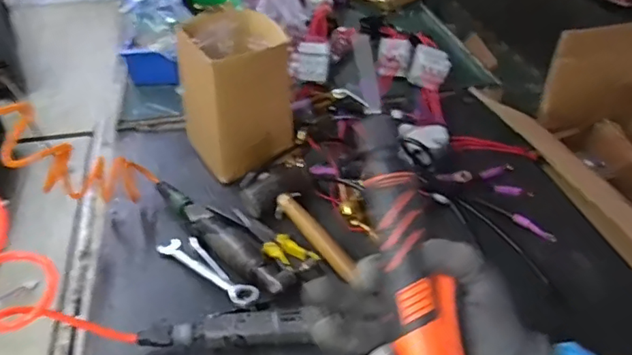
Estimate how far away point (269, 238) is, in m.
0.741
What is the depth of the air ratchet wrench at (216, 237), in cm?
75.7
